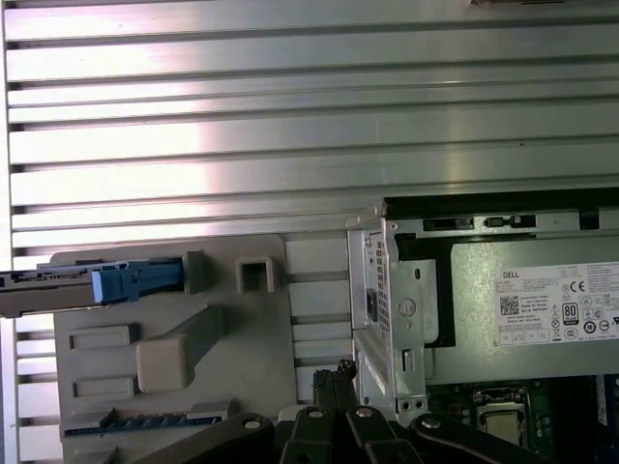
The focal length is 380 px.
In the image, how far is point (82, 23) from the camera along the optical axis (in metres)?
0.363

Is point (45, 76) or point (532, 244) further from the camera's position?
point (45, 76)

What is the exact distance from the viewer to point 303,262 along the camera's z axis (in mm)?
362

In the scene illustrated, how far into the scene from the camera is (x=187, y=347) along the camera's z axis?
225 millimetres

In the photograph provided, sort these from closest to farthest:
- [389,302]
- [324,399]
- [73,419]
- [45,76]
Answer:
[324,399] → [389,302] → [73,419] → [45,76]

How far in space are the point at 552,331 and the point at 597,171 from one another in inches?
9.84

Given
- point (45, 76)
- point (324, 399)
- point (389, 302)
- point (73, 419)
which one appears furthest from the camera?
point (45, 76)

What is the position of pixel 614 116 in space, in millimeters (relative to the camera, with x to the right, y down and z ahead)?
(301, -118, 373)

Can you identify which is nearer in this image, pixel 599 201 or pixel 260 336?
pixel 599 201

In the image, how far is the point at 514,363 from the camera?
20.6 centimetres

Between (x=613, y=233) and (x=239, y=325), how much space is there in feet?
0.939

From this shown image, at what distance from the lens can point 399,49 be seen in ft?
1.212

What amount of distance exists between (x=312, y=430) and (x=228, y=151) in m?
0.304

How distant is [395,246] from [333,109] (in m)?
0.214

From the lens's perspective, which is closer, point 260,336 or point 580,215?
point 580,215

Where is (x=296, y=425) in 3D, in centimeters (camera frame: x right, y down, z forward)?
(-0.4, 5.2, 10.5)

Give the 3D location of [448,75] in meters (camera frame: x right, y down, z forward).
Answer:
(0.135, -0.156, 0.370)

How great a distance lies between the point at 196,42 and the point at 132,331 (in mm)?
278

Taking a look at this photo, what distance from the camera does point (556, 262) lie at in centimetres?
20.7

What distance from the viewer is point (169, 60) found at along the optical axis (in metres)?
0.364

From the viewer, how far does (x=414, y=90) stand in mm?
369

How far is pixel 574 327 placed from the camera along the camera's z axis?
0.207m

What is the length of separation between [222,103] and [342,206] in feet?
0.494
